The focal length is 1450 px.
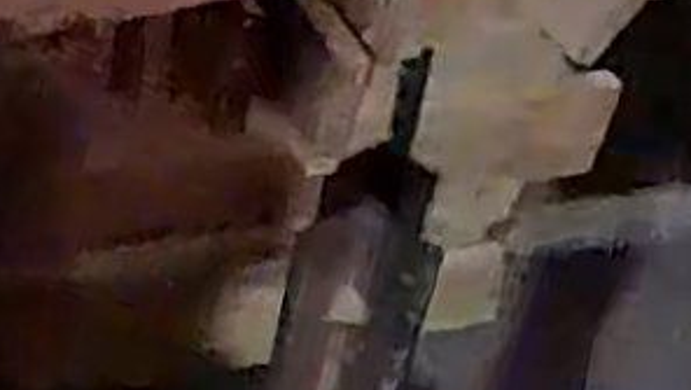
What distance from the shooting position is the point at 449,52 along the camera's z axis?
0.855m

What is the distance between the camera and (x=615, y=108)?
0.986 m

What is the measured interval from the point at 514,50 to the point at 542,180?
0.525ft

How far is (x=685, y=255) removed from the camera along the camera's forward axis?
127.5 cm

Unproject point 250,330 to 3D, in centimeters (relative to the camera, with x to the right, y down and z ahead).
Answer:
(-6.4, 9.1, 98.6)

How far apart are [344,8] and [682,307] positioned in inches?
26.18

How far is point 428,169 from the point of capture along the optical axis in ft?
3.169

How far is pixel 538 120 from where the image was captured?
0.962 m

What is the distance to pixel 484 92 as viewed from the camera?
36.06 inches

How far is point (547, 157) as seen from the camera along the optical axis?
998mm

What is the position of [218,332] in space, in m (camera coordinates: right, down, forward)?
(-0.086, 0.094, 0.989)

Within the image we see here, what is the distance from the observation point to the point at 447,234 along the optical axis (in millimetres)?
1043

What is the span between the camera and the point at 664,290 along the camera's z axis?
1.309 meters

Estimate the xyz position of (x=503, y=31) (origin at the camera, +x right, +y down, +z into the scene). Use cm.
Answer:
(9.0, -9.5, 85.7)
